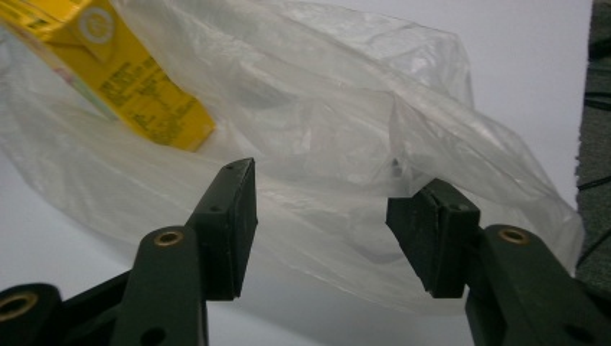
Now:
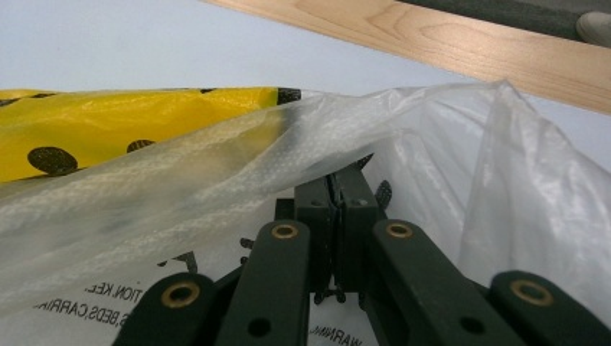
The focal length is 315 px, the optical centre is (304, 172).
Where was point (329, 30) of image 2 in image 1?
out of view
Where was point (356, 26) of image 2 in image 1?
out of view
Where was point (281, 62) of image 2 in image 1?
out of view
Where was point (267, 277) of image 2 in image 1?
on the gripper
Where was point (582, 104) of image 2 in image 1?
out of view
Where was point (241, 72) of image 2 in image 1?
out of view
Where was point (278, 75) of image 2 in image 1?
out of view
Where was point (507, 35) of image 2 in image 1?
out of view
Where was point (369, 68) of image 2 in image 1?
out of view
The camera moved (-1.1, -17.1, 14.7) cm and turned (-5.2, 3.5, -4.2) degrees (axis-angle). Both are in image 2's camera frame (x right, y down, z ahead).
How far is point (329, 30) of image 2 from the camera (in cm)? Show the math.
Same point in image 1: out of view, so can't triangulate
Estimated depth ≈ 17.5 cm
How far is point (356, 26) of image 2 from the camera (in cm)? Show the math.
Same point in image 1: out of view, so can't triangulate
Estimated depth ≈ 17.5 cm
